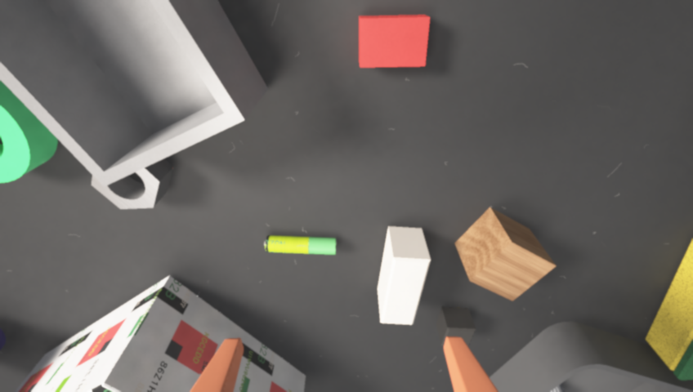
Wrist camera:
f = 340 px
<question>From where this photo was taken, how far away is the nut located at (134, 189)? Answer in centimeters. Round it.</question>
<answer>19 cm</answer>
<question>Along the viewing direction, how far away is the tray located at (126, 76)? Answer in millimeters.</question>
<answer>164 mm</answer>
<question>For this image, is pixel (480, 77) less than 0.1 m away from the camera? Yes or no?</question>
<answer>No</answer>
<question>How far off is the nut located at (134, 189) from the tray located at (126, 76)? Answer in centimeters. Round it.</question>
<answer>6 cm</answer>
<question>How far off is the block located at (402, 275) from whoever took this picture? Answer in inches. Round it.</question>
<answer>8 in</answer>
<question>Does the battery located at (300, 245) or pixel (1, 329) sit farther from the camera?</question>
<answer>Pixel (1, 329)</answer>
